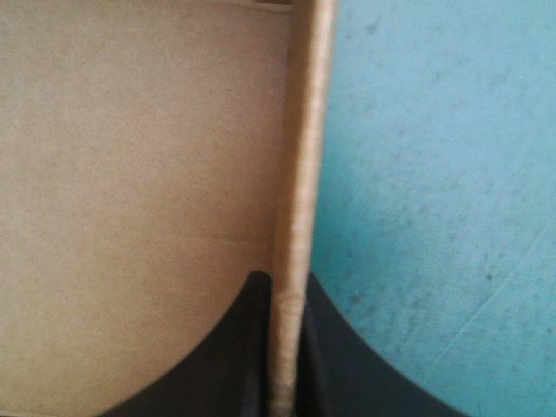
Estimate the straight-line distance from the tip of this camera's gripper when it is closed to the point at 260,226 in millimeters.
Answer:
36

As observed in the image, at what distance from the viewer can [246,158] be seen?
15.0 cm

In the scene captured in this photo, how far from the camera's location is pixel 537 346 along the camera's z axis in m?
0.163

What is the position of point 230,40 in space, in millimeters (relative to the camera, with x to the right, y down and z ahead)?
(-16, -50, 145)

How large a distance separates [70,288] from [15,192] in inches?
1.55

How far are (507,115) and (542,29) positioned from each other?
0.032 meters

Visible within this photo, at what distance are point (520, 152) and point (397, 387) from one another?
0.399ft

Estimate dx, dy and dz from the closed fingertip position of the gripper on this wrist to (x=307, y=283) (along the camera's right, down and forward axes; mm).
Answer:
(6, -8, -15)

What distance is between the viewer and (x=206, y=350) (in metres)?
0.079

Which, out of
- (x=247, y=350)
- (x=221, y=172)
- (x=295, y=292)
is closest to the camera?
(x=247, y=350)

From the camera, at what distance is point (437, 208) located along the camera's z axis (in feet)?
0.530

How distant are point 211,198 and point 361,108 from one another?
0.065 metres

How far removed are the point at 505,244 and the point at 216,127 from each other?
11.4 centimetres

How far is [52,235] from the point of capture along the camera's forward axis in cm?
15.5

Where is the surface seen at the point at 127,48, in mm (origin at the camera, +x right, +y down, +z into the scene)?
(-50, -47, 145)

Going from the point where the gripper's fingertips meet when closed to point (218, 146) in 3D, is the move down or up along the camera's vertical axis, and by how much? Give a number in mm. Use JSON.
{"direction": "up", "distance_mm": 47}

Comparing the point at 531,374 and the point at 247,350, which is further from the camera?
the point at 531,374

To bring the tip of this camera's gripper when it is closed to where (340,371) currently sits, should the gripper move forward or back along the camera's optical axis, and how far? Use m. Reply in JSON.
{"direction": "back", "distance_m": 0.050}

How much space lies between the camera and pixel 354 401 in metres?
0.063

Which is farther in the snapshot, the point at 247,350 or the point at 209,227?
the point at 209,227

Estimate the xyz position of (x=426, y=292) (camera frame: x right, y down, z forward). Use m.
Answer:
(0.057, 0.040, 0.165)

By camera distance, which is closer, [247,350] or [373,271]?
[247,350]

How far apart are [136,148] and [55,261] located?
0.051 m

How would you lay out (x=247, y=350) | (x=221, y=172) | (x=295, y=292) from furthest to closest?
1. (x=221, y=172)
2. (x=295, y=292)
3. (x=247, y=350)

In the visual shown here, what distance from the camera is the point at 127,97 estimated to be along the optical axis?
147 millimetres

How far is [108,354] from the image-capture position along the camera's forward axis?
160 millimetres

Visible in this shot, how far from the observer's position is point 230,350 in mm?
79
